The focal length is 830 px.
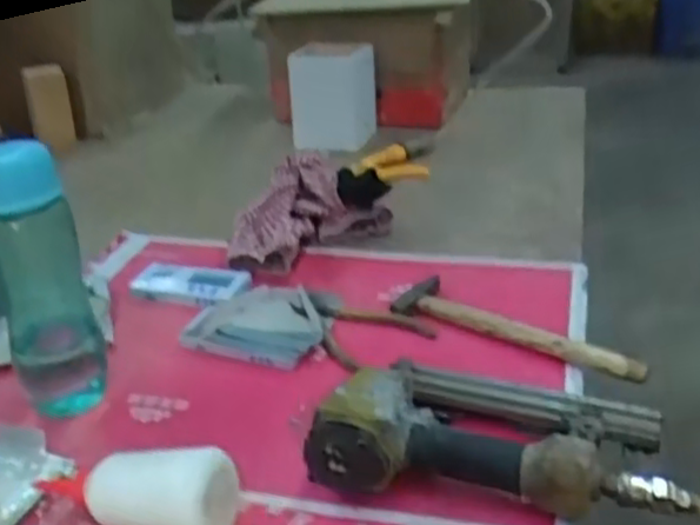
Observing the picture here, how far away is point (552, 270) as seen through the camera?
3.091 ft

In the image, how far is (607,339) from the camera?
7.023ft

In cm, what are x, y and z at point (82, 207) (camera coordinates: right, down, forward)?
(-36.3, -7.4, 111.4)

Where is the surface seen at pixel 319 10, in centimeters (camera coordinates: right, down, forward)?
(-4.5, -37.1, 121.9)

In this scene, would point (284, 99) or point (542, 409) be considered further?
point (284, 99)

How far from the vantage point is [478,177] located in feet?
3.169

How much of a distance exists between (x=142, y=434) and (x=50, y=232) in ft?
0.634

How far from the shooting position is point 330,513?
58.9 centimetres

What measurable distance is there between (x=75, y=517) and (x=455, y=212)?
590mm

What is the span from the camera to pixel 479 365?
30.75 inches

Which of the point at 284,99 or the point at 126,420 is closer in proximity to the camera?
the point at 126,420

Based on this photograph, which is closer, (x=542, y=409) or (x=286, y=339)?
(x=542, y=409)

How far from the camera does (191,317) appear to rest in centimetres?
86.1

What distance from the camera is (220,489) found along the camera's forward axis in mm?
553

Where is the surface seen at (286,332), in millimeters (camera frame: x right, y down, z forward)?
(-61, 67, 798)

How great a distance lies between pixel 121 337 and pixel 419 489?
378 mm

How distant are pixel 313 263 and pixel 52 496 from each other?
452mm

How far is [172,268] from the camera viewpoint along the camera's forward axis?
925mm

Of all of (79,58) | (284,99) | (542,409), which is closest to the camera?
(542,409)

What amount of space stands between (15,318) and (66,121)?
706mm

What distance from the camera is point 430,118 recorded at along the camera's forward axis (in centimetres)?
144.1

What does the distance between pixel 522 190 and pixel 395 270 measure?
0.185 metres

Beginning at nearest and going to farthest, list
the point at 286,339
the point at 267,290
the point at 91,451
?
the point at 91,451 → the point at 286,339 → the point at 267,290
